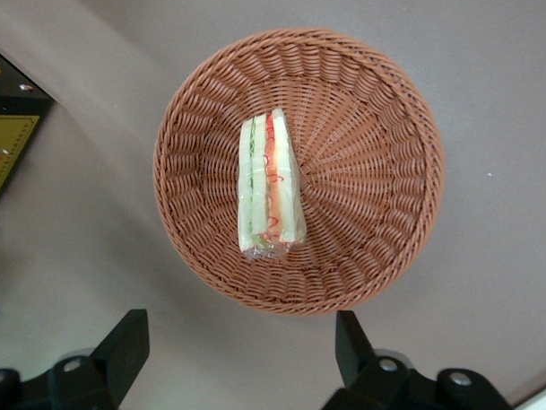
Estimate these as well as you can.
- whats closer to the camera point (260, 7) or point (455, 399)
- Point (455, 399).
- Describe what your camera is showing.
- A plastic-wrapped sandwich lies in a round brown woven basket on a grey surface, with two black gripper fingers at the bottom and part of a black and yellow object at the left edge.
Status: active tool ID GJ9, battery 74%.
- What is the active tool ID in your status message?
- The active tool ID is GJ9.
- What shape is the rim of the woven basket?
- Round
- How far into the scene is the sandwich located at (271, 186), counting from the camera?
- 31.8 centimetres.
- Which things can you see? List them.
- Sandwich, woven basket, black gripper fingers, black and yellow object
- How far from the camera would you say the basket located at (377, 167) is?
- 37.6 centimetres.
